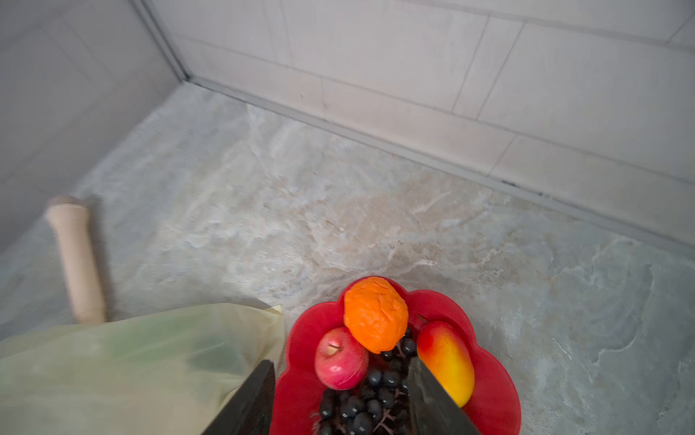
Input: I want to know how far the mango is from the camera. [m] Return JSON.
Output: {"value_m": 0.259}
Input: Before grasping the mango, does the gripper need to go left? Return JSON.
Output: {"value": false}
